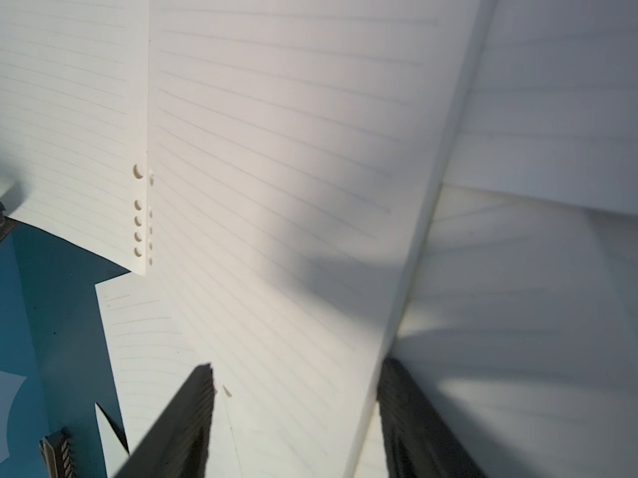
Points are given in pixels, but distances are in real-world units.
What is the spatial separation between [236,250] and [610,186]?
0.361 ft

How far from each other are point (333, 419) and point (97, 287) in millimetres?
236

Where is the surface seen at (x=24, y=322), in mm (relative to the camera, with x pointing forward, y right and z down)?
(585, -551, 145)

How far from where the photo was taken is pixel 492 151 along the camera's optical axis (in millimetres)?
71

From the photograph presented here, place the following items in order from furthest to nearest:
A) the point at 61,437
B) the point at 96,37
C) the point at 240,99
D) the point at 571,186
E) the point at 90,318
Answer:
the point at 61,437, the point at 90,318, the point at 96,37, the point at 240,99, the point at 571,186

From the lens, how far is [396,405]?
8.9 cm

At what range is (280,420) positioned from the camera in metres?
0.140

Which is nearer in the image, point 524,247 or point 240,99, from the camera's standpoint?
point 524,247

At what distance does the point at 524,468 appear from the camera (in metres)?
0.087

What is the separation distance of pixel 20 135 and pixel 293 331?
21.2cm

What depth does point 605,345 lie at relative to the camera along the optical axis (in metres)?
0.072

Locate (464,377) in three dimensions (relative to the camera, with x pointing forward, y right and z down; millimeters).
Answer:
(90, 35, 32)

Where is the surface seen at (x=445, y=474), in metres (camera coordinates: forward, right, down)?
(0.070, 0.023, 0.041)

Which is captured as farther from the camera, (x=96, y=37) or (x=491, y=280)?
(x=96, y=37)

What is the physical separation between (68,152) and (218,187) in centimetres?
12.3

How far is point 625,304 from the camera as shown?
6.8 centimetres

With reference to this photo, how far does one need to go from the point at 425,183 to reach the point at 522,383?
0.047m

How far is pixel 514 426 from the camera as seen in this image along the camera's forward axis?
3.38 inches

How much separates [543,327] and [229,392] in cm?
13.3

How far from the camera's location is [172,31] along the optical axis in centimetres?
12.8

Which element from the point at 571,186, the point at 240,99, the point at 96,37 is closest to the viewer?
the point at 571,186

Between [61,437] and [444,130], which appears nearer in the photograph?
[444,130]

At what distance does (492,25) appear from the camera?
6.5cm
